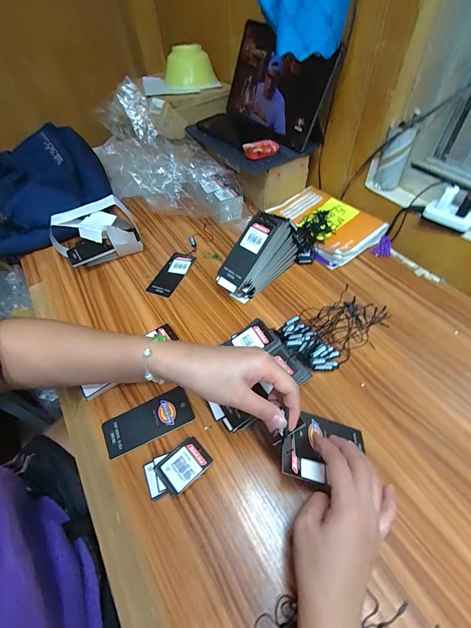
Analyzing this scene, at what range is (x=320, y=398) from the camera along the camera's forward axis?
0.39m

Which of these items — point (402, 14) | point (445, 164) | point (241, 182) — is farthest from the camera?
point (241, 182)

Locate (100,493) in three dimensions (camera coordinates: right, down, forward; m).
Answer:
(-0.151, 0.201, 0.332)

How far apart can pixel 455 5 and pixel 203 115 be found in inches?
18.68

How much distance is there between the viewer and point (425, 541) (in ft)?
0.96

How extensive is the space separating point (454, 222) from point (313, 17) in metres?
0.36

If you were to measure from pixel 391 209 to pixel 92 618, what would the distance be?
766 millimetres

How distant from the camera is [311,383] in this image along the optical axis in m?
0.40

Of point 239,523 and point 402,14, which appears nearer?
point 239,523

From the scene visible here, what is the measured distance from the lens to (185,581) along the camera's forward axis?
11.30 inches

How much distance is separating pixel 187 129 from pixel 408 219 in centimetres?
52.0

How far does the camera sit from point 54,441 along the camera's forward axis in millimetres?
478

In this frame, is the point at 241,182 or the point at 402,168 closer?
the point at 402,168

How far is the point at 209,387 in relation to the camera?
26.3cm

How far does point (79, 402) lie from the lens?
15.76 inches

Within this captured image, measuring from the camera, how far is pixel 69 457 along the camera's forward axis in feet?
1.53

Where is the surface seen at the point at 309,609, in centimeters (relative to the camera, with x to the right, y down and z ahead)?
(5.5, 21.8, 21.9)

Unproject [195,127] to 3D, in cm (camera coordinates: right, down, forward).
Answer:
(-9.4, -43.3, 69.4)

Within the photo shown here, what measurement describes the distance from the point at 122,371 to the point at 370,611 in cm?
31.2

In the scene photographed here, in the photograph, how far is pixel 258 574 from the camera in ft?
0.93

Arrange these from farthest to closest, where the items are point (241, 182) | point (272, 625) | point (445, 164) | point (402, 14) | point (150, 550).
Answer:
1. point (241, 182)
2. point (445, 164)
3. point (402, 14)
4. point (150, 550)
5. point (272, 625)

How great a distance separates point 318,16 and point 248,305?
402 millimetres

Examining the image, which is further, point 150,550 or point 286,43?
point 286,43
